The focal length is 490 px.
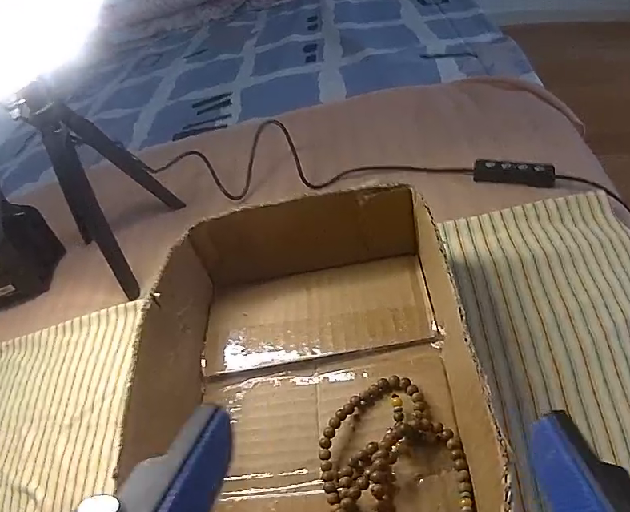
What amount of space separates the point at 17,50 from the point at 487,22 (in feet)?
2.260

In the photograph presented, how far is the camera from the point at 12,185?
2.336 feet

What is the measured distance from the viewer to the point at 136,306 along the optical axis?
388mm

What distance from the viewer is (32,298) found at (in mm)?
453

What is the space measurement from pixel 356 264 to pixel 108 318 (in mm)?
213

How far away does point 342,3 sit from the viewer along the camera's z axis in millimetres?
927

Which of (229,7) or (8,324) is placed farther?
(229,7)

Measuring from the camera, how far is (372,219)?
0.328 m

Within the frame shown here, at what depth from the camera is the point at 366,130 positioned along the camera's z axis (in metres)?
0.497

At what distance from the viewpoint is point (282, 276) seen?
361 mm

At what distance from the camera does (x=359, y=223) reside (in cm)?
33.1

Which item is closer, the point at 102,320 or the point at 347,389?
the point at 347,389

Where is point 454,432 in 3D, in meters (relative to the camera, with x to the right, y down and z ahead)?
(0.074, 0.096, 0.247)

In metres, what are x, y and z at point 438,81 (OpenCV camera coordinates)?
(0.147, -0.216, 0.566)

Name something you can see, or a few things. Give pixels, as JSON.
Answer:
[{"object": "cardboard box", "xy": [466, 332]}, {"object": "wooden bead string", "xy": [398, 492]}]

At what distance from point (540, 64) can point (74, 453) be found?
55.12 inches

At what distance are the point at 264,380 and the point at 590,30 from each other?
65.42 inches

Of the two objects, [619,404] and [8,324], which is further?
[8,324]
